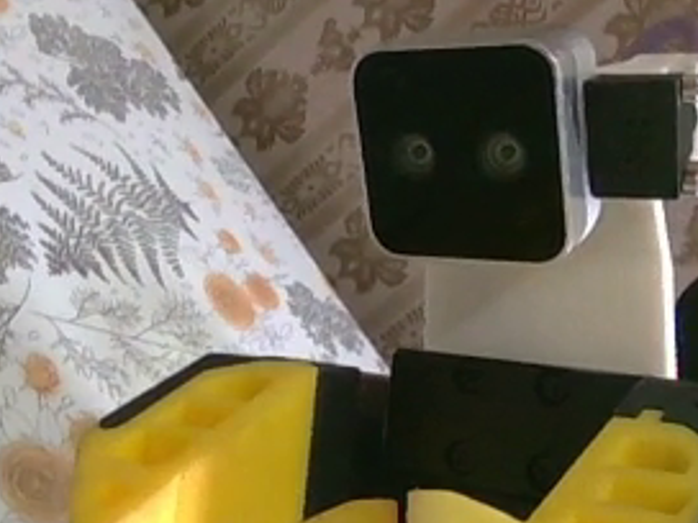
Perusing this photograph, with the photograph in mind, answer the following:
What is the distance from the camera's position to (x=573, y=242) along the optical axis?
179 mm

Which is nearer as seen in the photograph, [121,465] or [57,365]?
[121,465]

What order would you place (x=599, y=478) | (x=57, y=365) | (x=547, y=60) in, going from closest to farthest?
(x=599, y=478) → (x=547, y=60) → (x=57, y=365)

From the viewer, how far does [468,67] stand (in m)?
0.177

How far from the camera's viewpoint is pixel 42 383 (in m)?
0.448

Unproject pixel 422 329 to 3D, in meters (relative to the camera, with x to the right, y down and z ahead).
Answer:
(0.056, 0.051, 0.770)

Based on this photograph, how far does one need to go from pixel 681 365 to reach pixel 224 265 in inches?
16.49

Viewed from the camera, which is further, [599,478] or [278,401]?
[278,401]

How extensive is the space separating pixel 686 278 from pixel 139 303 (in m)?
0.380

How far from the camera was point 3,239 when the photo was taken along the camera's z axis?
485 mm

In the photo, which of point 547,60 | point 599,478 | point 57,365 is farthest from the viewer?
point 57,365

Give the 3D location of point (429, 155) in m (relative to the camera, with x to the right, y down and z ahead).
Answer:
(0.015, -0.020, 0.186)

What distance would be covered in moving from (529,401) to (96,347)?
348 millimetres

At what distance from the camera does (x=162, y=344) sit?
0.533m

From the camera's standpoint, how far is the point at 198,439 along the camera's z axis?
0.159m

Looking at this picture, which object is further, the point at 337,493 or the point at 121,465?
the point at 337,493

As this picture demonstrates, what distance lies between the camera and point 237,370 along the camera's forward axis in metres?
0.182

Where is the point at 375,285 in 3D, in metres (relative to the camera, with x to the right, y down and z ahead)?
(0.021, 0.018, 0.781)

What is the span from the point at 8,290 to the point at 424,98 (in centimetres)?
33.4

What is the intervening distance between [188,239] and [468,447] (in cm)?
45.4

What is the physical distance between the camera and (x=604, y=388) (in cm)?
17.5

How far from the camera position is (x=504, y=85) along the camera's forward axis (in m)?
0.175

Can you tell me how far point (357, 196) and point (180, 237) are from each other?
0.665 ft
